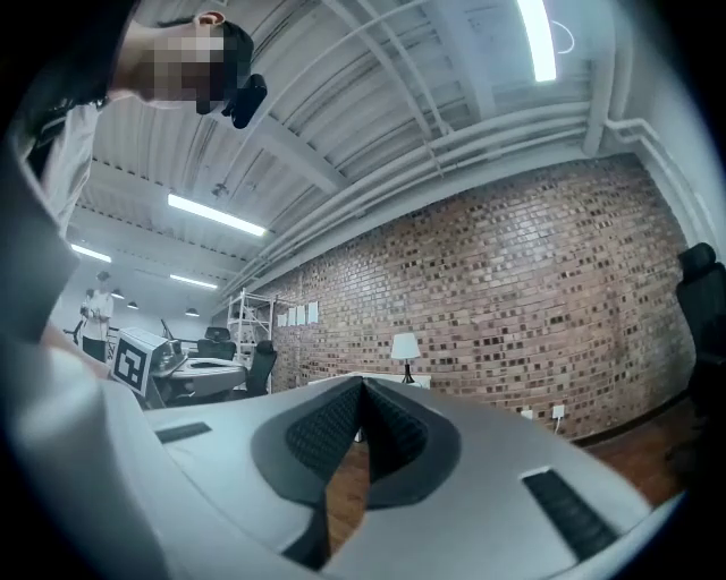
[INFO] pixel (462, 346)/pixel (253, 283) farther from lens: pixel (253, 283)
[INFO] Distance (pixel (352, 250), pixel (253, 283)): 3.2 m
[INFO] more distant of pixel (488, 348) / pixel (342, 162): pixel (342, 162)
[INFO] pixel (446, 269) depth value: 1.3 m
